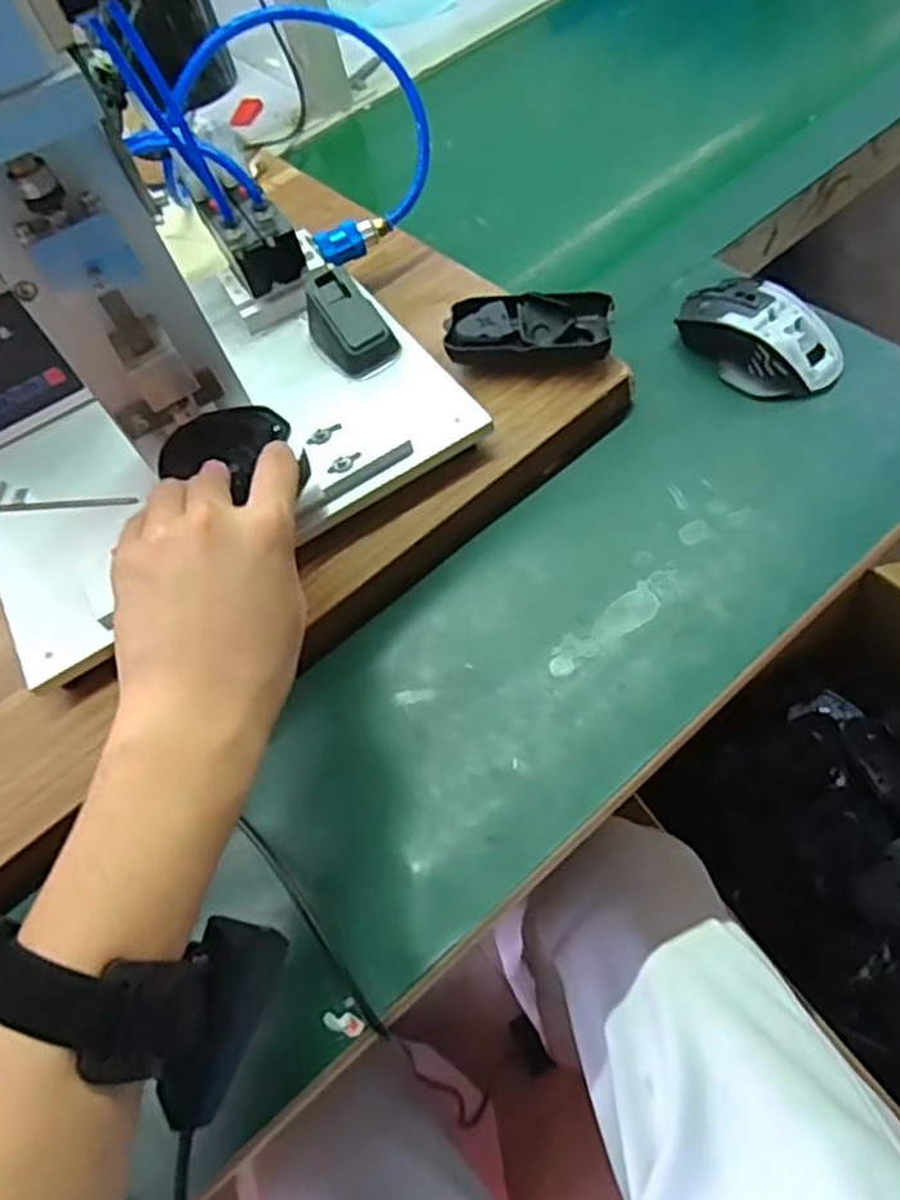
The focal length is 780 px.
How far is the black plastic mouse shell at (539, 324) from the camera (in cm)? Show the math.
Opposite edges: (444, 334), (611, 331)
Physical span ≈ 11.2 cm
Span in the image = √((611 − 444)² + (334 − 331)²) = 167 px
Depth = focal length × physical span / span in the image = 780 × 11.2 / 167 = 52.3 cm
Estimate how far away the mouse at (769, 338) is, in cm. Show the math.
Opposite edges: (680, 338), (837, 339)
Physical span ≈ 10.6 cm
Span in the image = √((837 − 680)² + (339 − 338)²) = 157 px
Depth = focal length × physical span / span in the image = 780 × 10.6 / 157 = 52.7 cm
